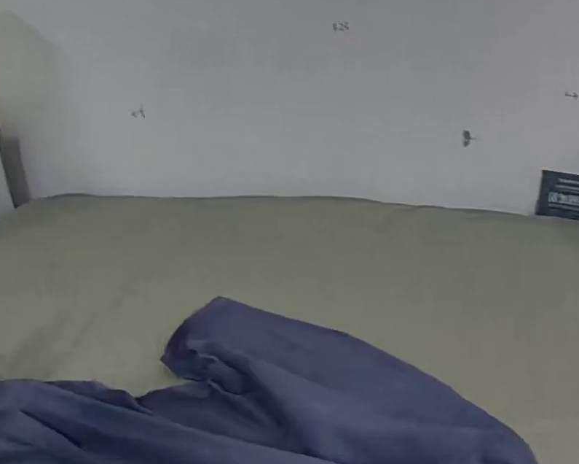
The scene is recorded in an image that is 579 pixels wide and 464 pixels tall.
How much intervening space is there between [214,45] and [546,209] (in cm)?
103.9

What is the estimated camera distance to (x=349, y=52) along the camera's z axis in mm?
1038

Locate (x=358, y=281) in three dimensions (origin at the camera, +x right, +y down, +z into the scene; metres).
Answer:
(0.114, 0.080, 0.673)

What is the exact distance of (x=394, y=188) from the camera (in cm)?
113.1

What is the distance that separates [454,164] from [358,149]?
0.26 metres

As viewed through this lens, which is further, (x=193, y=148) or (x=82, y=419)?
(x=193, y=148)

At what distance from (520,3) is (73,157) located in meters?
1.48

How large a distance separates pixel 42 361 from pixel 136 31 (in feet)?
3.41

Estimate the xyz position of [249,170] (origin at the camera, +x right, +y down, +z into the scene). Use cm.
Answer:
(-12.0, -18.4, 123.2)

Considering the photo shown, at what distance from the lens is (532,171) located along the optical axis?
1.00 meters

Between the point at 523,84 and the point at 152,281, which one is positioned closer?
the point at 152,281

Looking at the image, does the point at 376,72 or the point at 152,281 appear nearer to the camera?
the point at 152,281

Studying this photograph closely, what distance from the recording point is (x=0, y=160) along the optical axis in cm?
134.3

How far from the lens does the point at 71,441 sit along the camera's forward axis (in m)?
0.36

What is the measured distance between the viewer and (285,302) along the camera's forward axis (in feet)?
2.04

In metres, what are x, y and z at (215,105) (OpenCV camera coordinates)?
(-0.221, -0.375, 1.192)

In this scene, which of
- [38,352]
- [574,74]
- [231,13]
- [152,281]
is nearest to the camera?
[38,352]

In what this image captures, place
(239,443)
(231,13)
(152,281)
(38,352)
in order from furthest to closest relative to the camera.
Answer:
(231,13)
(152,281)
(38,352)
(239,443)

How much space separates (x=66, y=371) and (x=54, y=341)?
91 millimetres

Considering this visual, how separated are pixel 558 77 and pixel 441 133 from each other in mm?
355

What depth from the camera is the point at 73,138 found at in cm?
137.5

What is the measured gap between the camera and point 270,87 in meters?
1.13

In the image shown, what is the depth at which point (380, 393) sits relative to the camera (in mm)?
399
